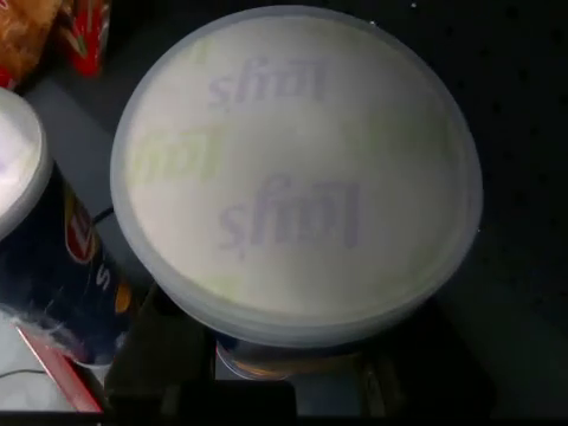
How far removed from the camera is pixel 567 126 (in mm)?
242

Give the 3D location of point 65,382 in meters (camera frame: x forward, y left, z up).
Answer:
(0.261, 0.155, -0.121)

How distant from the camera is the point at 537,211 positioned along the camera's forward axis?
0.286 meters

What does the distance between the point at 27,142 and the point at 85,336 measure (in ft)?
0.408

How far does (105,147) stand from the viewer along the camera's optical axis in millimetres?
367

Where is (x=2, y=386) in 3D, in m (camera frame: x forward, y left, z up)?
(1.015, 0.789, -0.488)

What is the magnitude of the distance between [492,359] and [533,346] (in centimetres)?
3.6

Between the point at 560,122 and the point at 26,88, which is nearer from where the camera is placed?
the point at 560,122

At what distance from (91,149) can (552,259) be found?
396 mm

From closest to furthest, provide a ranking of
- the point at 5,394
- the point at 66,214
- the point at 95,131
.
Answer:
the point at 66,214 < the point at 95,131 < the point at 5,394

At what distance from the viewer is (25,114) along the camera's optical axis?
4.41 inches

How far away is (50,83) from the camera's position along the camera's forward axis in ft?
1.310

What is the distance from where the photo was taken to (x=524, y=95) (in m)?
0.247

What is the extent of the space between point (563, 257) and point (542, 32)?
157 millimetres

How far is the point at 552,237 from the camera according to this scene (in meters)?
0.290

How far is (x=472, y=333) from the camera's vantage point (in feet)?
1.062

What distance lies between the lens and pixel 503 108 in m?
0.260

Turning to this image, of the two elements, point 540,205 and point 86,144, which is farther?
point 86,144

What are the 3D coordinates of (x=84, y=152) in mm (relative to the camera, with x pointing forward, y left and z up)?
(360, 193, 59)

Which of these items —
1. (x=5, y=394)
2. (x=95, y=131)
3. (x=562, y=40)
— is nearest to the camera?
(x=562, y=40)

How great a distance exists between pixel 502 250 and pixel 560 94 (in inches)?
5.28

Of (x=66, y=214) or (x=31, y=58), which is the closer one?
(x=66, y=214)

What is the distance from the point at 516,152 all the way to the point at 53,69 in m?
0.447
